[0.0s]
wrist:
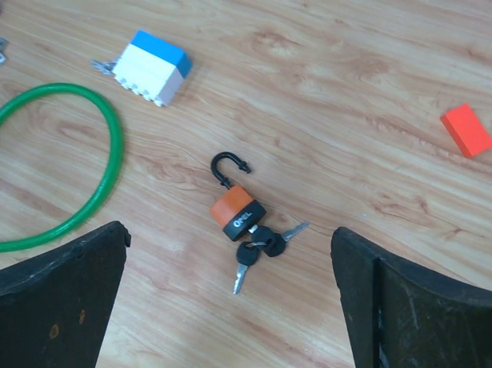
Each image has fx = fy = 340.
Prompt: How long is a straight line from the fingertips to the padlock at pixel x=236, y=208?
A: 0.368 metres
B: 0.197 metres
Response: B

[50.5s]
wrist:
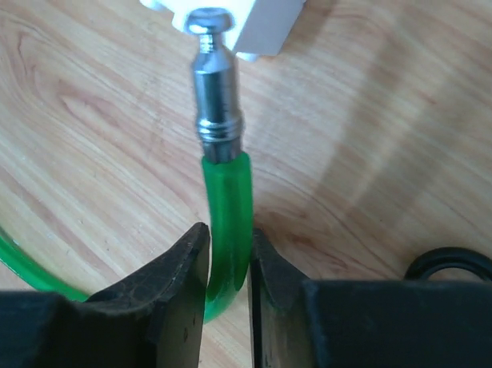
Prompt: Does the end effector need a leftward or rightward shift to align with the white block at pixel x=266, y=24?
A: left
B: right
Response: B

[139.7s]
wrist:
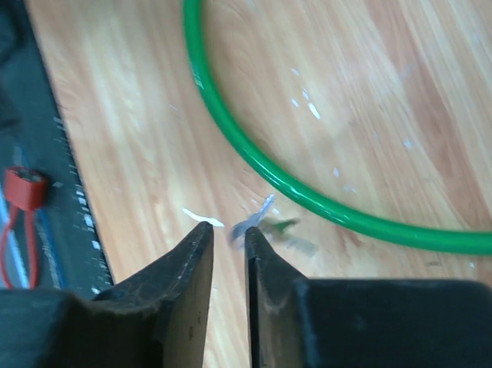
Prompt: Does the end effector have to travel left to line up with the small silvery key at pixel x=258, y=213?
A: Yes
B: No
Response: B

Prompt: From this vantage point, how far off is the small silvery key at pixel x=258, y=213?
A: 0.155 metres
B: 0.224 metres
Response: B

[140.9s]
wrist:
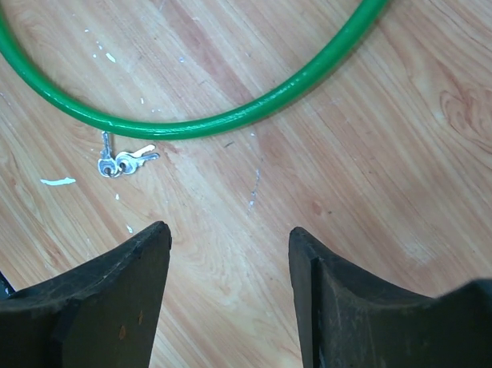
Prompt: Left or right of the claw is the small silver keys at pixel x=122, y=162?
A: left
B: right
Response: A

